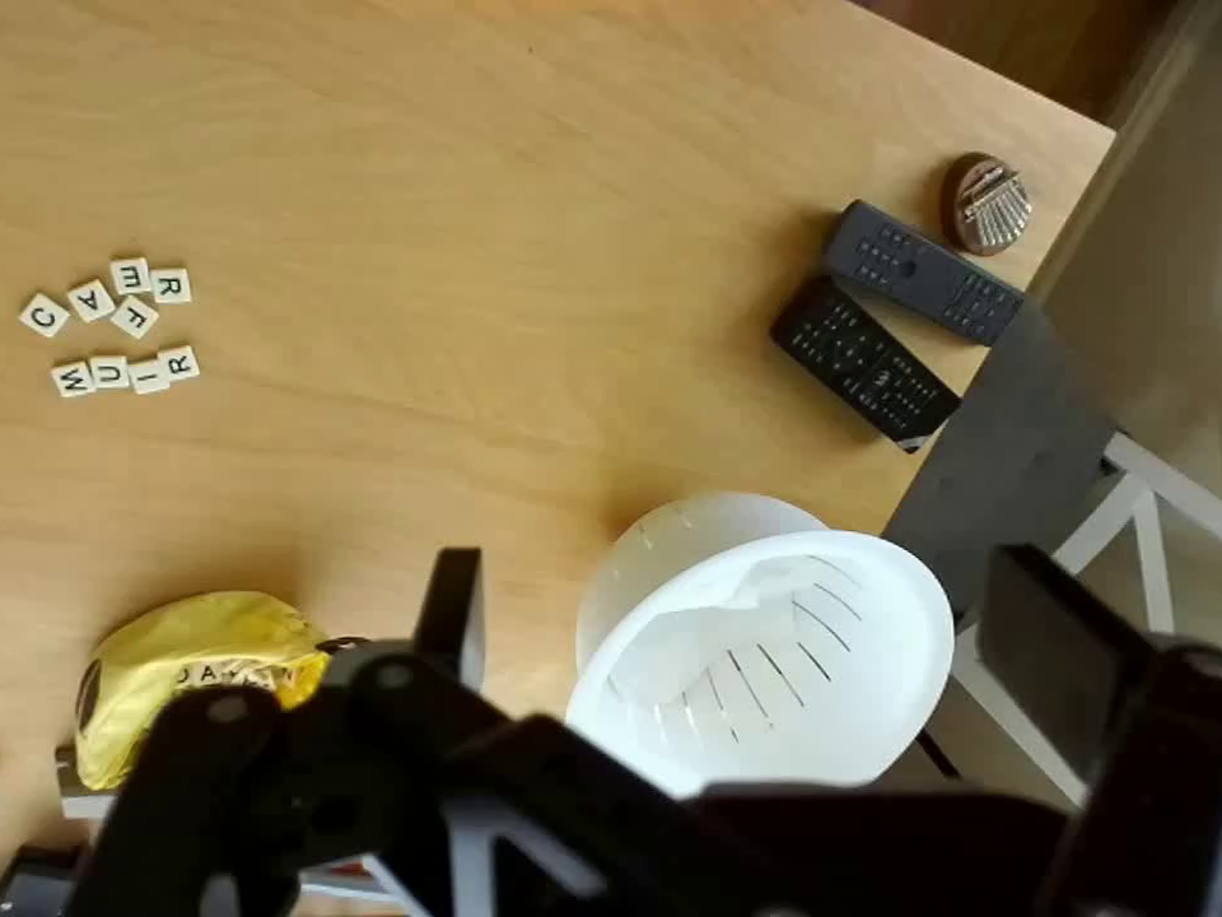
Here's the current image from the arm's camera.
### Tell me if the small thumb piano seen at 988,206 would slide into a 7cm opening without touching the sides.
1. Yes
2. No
1

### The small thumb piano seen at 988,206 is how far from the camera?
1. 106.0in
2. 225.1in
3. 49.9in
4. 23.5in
4

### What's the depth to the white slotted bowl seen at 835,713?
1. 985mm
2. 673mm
2

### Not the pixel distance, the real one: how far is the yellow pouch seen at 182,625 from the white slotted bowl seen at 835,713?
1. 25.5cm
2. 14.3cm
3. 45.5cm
3

